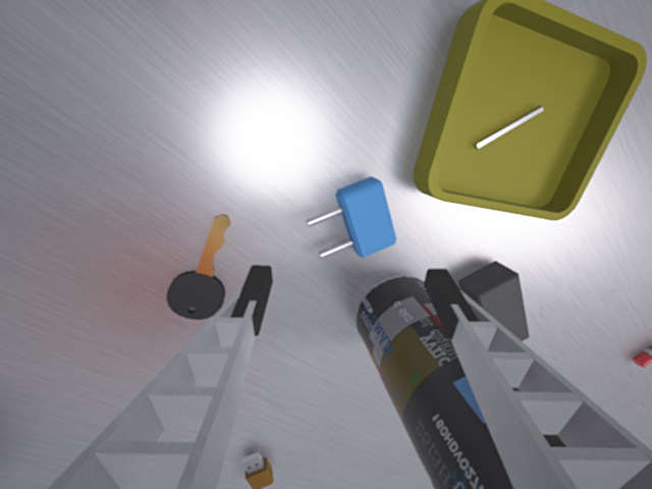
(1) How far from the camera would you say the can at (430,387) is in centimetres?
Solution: Around 10.9 cm.
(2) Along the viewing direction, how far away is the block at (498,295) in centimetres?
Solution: Roughly 17.2 cm from the viewpoint.
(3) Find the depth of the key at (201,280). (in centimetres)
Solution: Roughly 14.7 cm from the viewpoint.
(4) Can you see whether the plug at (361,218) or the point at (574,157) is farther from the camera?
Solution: The point at (574,157) is the farther one.
